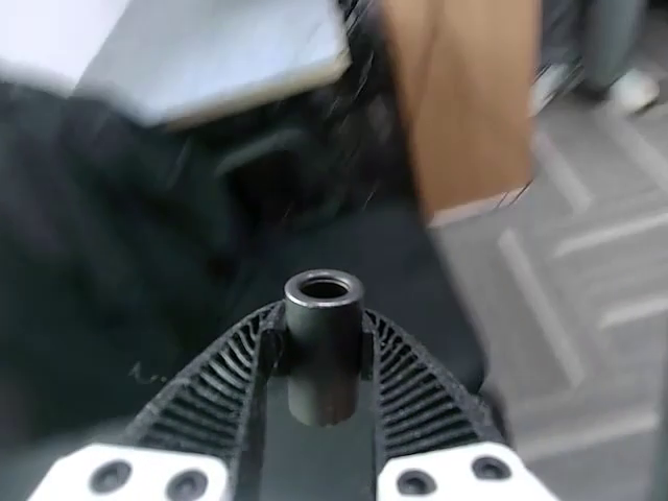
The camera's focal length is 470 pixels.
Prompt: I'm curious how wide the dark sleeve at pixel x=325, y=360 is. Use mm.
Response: 18 millimeters.

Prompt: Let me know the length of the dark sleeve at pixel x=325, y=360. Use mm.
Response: 43 millimeters.

